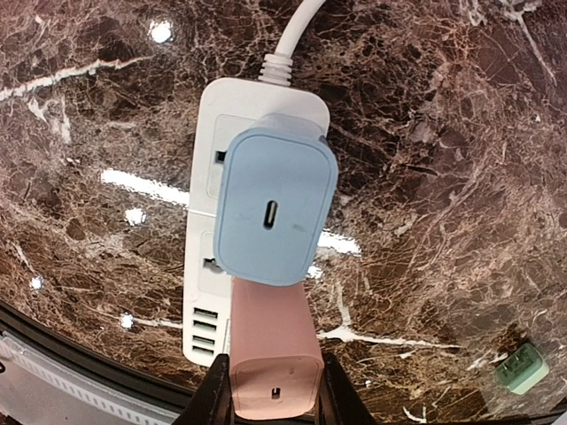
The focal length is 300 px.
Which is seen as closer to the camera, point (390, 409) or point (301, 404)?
point (301, 404)

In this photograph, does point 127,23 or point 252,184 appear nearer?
point 252,184

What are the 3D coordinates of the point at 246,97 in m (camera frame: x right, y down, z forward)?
(-0.010, -0.041, 0.103)

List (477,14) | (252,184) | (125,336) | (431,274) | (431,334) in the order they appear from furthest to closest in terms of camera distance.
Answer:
(125,336), (431,334), (431,274), (477,14), (252,184)

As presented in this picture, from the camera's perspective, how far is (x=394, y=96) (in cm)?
12.7

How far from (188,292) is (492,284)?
0.624ft

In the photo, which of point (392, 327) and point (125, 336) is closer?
point (392, 327)

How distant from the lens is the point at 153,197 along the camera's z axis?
156mm

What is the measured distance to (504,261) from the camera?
15.7cm

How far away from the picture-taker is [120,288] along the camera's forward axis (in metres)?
0.185

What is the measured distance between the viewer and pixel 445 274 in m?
0.163

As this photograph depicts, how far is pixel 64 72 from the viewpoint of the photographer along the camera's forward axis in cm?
12.9

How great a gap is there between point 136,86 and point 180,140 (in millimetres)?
37

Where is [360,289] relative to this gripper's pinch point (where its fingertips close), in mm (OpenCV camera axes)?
(50, -7, 77)

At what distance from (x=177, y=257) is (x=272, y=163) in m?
0.121

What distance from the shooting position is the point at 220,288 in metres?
0.139

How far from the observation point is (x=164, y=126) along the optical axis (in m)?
0.140

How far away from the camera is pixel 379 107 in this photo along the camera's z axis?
0.130 metres

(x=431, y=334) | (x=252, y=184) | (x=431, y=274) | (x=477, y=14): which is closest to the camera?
(x=252, y=184)

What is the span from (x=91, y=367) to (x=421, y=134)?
329 millimetres

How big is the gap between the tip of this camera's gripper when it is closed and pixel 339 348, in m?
0.115

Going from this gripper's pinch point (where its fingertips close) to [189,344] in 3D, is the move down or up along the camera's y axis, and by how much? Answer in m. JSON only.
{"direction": "down", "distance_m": 0.024}

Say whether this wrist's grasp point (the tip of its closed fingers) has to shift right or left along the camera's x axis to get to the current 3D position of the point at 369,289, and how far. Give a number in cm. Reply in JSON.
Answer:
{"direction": "right", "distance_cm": 5.6}

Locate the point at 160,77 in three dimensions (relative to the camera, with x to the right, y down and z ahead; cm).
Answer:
(-5.5, -6.6, 13.0)

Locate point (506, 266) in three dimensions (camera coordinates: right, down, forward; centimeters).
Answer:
(15.2, 3.5, 15.8)

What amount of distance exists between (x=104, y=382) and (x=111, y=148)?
9.54 inches

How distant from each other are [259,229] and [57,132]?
15.1cm
